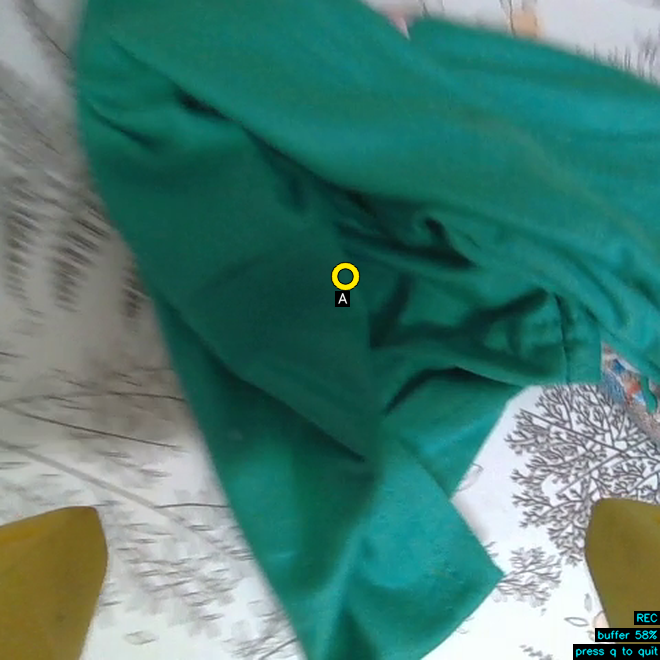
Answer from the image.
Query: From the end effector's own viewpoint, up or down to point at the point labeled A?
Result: Up
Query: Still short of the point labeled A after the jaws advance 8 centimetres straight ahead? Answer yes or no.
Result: No
